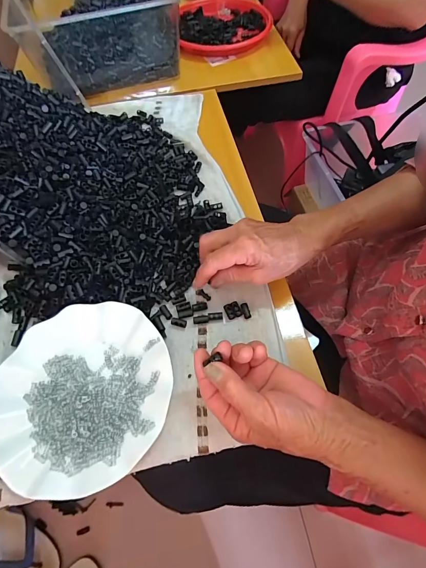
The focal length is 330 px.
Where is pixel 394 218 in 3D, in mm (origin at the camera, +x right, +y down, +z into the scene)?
(222, -84, 387)

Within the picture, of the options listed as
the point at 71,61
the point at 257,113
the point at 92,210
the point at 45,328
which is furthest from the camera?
the point at 257,113

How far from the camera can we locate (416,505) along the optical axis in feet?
0.915

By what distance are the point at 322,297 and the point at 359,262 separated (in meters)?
0.076

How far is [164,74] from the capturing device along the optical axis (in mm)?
615

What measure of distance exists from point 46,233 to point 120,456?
0.879ft

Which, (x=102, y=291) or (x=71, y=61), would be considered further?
(x=71, y=61)

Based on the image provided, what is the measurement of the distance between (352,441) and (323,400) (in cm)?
3.8

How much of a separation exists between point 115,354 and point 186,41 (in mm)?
680

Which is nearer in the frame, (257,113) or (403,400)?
(403,400)

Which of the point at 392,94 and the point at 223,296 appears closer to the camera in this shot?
the point at 223,296

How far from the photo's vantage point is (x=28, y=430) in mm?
351

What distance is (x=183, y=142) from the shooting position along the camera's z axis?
53.3 centimetres

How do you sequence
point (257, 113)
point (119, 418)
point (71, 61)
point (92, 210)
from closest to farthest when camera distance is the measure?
1. point (119, 418)
2. point (92, 210)
3. point (71, 61)
4. point (257, 113)

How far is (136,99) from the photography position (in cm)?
59.6

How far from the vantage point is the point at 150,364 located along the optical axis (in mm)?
369

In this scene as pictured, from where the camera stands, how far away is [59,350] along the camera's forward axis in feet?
1.268

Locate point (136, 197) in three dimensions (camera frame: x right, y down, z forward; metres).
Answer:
(-0.110, -0.130, 0.465)

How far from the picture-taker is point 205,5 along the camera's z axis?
2.451 ft

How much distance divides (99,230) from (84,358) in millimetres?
168

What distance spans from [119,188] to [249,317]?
0.876ft

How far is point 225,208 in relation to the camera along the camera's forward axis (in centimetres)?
47.1

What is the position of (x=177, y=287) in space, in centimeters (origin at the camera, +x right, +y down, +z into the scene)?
(-4.4, 0.0, 41.6)
